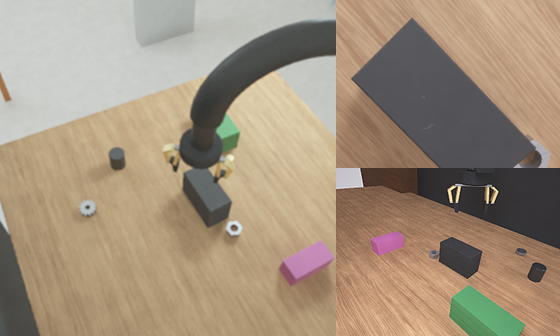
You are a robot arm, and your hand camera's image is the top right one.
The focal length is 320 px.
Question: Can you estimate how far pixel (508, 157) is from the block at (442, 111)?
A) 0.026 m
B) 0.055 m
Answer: B) 0.055 m

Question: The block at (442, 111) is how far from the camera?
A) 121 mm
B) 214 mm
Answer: B) 214 mm

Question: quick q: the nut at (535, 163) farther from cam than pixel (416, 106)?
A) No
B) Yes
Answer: B) Yes

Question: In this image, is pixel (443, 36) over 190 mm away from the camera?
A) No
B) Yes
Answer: B) Yes

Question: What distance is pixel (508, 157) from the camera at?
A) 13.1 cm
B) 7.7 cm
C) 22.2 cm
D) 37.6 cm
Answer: C) 22.2 cm

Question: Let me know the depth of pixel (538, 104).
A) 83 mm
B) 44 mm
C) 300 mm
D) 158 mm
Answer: C) 300 mm

